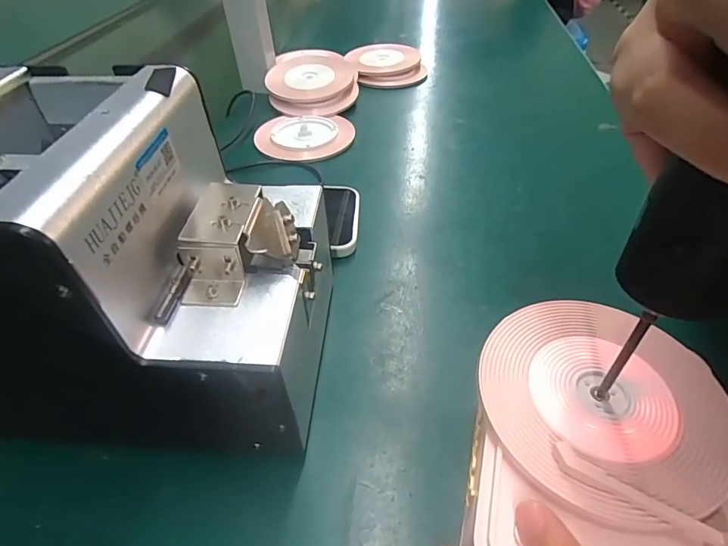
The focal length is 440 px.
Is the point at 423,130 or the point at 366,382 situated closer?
the point at 366,382

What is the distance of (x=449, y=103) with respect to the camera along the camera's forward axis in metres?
0.498

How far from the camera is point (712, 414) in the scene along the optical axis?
0.183 meters

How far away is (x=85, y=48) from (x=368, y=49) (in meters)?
0.558

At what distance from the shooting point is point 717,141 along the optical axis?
0.333 ft

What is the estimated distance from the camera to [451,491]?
0.211m

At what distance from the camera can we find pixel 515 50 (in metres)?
1.339

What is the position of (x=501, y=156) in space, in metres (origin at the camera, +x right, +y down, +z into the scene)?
(0.134, -0.113, 0.427)

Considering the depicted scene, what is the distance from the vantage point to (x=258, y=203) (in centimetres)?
21.0

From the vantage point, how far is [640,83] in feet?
0.373

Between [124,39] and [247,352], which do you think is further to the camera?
[124,39]

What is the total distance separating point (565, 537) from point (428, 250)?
0.704 feet

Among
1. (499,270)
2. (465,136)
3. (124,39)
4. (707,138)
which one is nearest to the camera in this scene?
(707,138)

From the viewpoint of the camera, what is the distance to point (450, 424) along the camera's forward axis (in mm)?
234

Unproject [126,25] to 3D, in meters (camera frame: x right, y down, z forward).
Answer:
(-0.450, -0.470, 0.830)

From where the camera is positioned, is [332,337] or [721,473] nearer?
[721,473]

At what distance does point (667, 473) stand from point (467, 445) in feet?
0.286

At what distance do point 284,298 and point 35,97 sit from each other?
6.58 inches

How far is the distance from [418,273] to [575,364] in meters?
0.132

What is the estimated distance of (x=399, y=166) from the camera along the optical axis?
1.357 ft

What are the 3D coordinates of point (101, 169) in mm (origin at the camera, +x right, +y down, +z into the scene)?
(-91, -36, 152)

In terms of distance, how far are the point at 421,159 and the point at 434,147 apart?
0.027 meters

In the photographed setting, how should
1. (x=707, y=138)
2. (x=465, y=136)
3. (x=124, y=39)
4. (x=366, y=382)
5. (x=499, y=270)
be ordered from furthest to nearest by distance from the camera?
(x=124, y=39) > (x=465, y=136) > (x=499, y=270) > (x=366, y=382) > (x=707, y=138)
